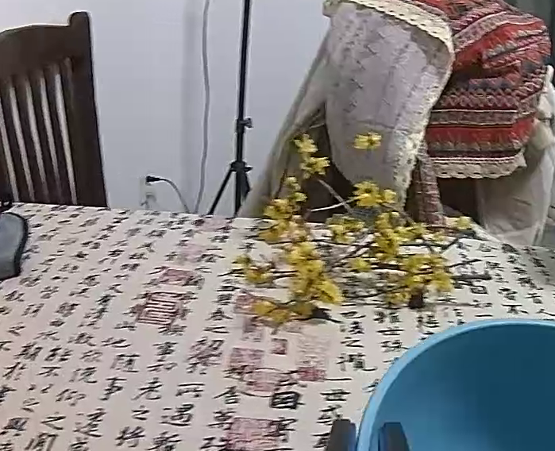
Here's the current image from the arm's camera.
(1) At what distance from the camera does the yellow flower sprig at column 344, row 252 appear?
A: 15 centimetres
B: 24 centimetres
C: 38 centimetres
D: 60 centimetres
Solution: D
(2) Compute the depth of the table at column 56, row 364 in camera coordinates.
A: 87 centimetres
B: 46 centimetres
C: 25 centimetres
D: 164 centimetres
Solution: B
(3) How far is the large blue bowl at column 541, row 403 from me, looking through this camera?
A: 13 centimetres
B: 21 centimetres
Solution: B
